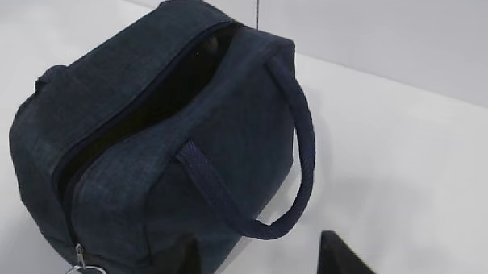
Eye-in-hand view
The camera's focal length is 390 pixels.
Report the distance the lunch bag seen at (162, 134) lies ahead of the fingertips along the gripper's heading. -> 14.1 cm.
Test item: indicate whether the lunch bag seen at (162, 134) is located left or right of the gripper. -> Left.
